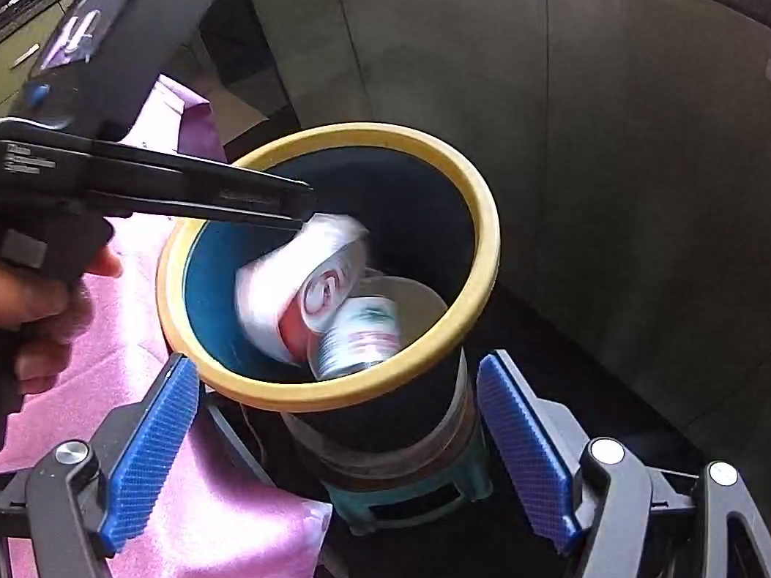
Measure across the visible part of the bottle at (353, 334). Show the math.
Real size ≈ 6.8 cm
Opposite edges: (315, 345), (399, 323)
Apparent size = √((399 − 315)² + (345 − 323)²) = 87 px
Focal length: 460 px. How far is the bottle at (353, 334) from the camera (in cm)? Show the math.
Depth = focal length × real size / apparent size = 460 × 6.8 / 87 = 36.0 cm
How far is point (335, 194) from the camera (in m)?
0.388
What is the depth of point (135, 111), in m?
0.135
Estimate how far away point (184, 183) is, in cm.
14.5
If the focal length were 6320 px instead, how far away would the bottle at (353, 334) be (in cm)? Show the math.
Depth = focal length × real size / apparent size = 6320 × 6.8 / 87 = 494.0 cm
